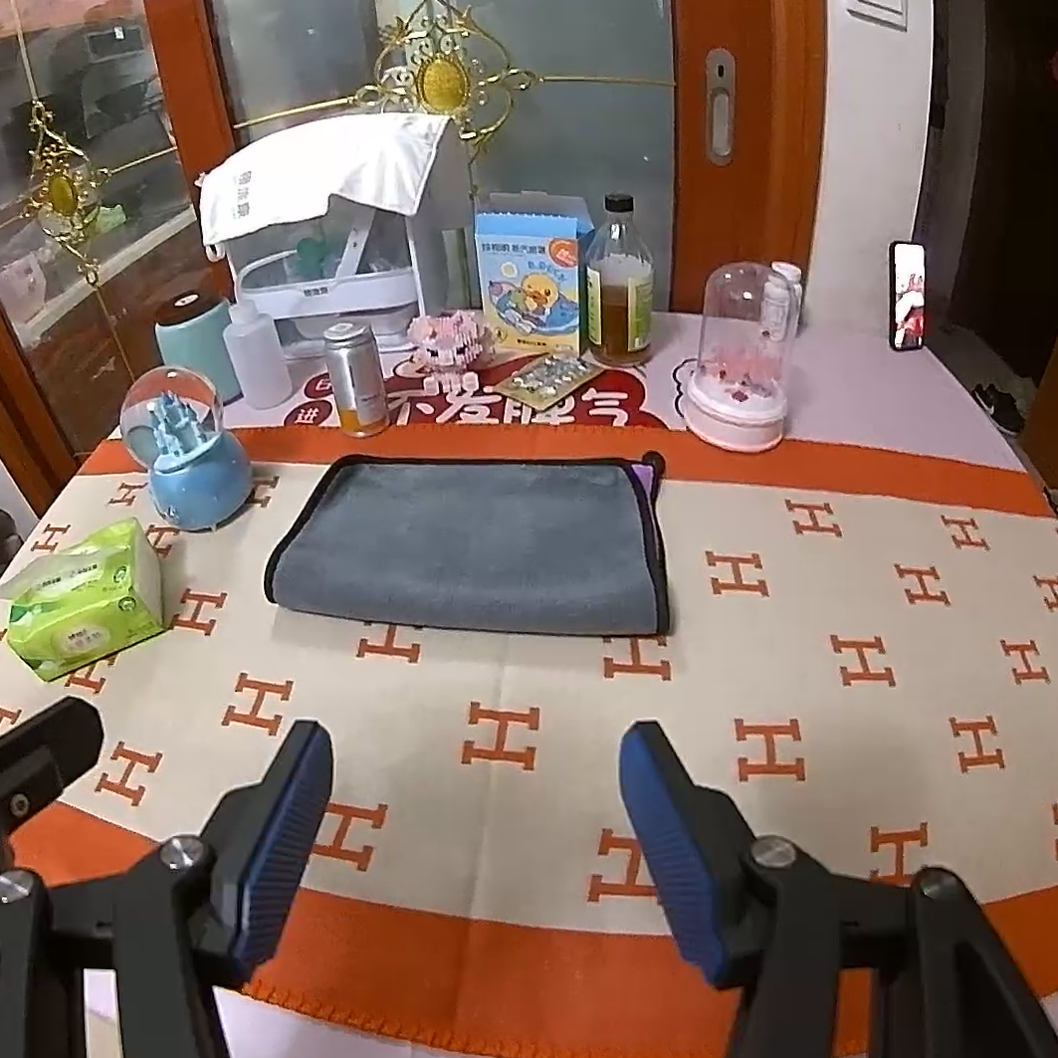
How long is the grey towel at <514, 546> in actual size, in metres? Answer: That's around 0.301 metres.
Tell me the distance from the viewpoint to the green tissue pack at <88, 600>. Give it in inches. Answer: Its depth is about 16.2 inches.
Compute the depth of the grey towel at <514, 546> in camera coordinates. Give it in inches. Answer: 18.4 inches.
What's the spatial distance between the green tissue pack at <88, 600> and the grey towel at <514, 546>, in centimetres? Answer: roughly 34.2 centimetres
